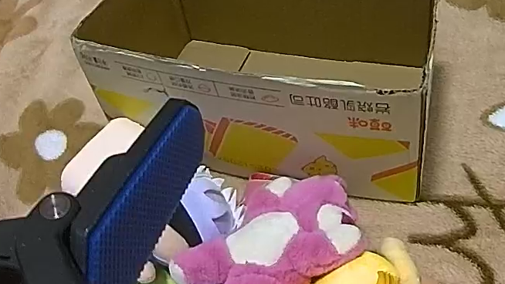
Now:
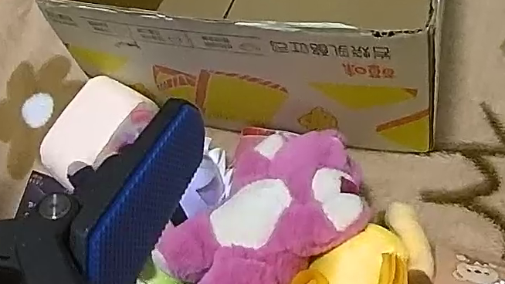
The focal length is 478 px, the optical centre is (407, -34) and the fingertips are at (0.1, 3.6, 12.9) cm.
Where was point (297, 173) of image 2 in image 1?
[303, 208]
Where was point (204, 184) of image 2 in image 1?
[217, 214]
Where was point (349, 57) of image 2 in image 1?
[354, 111]
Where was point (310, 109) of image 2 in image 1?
[314, 158]
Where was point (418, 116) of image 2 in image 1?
[409, 167]
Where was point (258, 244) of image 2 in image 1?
[269, 262]
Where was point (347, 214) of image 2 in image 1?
[348, 241]
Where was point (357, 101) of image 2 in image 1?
[356, 152]
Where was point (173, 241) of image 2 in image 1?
[191, 259]
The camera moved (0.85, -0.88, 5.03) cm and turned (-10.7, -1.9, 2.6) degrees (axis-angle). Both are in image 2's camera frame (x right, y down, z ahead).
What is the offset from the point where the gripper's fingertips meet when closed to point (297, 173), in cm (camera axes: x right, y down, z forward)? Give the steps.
In image 1: (303, 208)
Lens distortion: too large to triangulate
Estimated depth ≈ 20.7 cm
Right of the camera ≈ -5.2 cm
Down from the camera ≈ 9.8 cm
Offset = (right, down, depth) − fingertips = (-5.2, 9.8, 20.7) − (0.1, 3.6, 12.9) = (-5.3, 6.2, 7.8) cm
Would closing now pinch that exact spot? no
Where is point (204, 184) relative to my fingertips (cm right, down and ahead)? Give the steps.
In image 1: (217, 214)
Lens distortion: too large to triangulate
Estimated depth ≈ 22.2 cm
Right of the camera ≈ -10.9 cm
Down from the camera ≈ 11.8 cm
Offset = (right, down, depth) − fingertips = (-10.9, 11.8, 22.2) − (0.1, 3.6, 12.9) = (-11.0, 8.2, 9.3) cm
Would closing now pinch that exact spot? no
